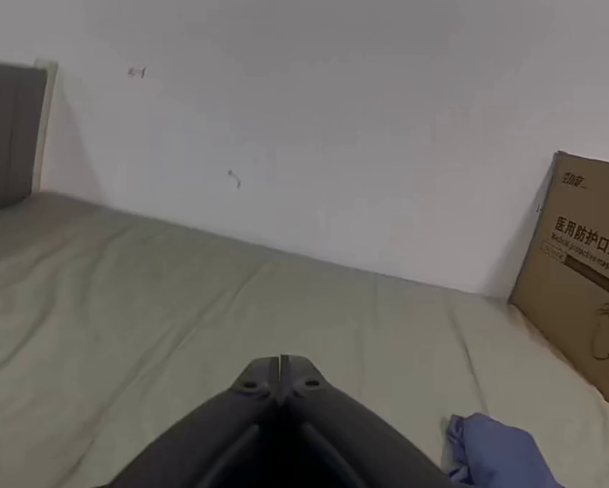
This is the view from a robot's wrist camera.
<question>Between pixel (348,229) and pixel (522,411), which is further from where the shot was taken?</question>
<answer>pixel (348,229)</answer>
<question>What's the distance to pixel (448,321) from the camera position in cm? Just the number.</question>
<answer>93.5</answer>
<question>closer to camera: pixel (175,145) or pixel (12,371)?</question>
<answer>pixel (12,371)</answer>
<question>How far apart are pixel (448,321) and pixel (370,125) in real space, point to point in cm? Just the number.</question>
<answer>54.2</answer>
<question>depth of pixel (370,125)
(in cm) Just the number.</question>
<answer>104.3</answer>
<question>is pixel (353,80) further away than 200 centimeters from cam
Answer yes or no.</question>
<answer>no</answer>
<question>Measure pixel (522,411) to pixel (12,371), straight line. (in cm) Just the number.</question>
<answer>76.9</answer>
